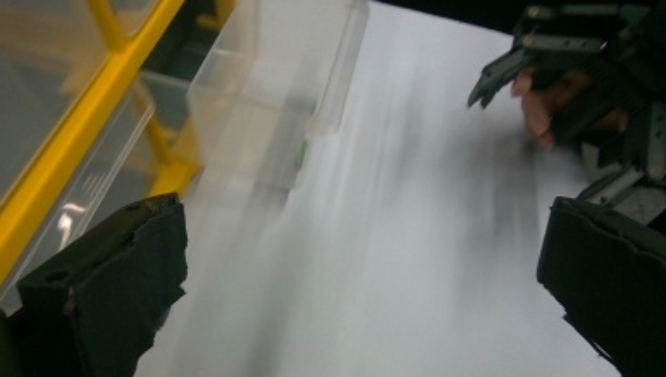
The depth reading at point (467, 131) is 344 millimeters.
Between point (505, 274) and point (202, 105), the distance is 240 millimeters.
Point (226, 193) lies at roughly 277 millimeters from the camera.
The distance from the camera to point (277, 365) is 224 millimeters.
